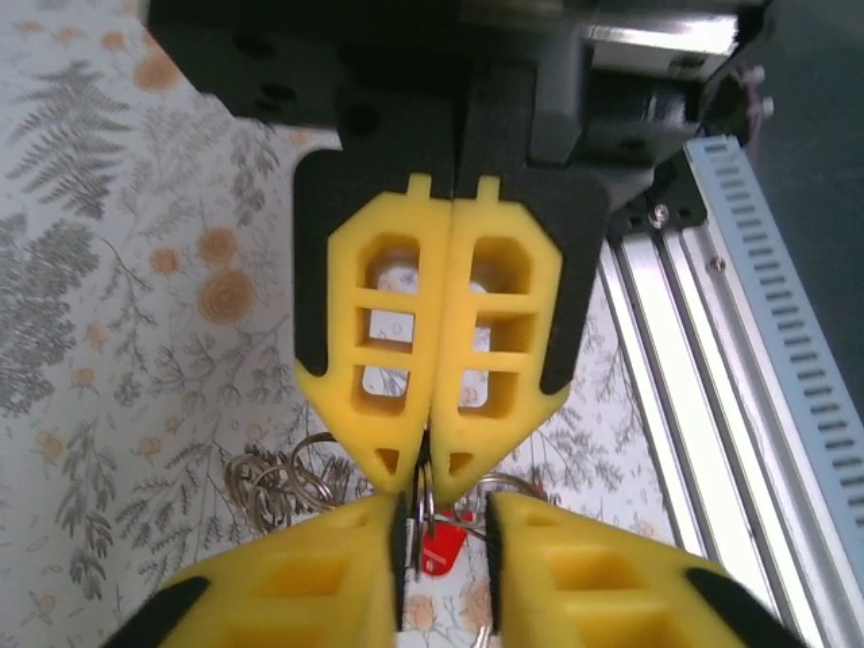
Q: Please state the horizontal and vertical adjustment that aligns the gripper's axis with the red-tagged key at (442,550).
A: 0.1 centimetres right / 17.1 centimetres down
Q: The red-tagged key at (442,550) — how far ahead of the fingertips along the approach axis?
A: 14.1 centimetres
